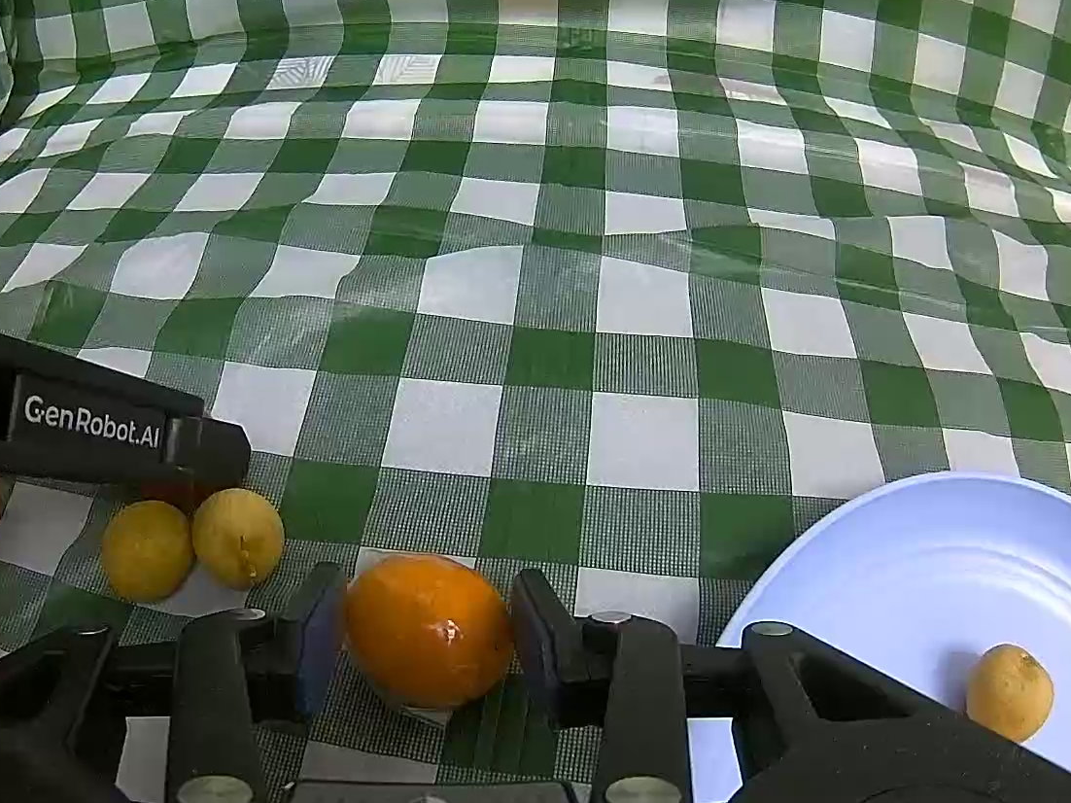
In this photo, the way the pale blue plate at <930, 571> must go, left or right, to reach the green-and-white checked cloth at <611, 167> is left.
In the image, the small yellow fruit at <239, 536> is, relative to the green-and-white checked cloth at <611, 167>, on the left.
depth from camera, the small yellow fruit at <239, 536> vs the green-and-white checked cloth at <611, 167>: closer
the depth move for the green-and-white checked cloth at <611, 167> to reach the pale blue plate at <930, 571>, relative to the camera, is closer
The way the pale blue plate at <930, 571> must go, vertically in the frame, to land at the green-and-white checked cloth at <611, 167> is up.
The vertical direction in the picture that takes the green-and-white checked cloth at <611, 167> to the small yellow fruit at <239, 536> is down.
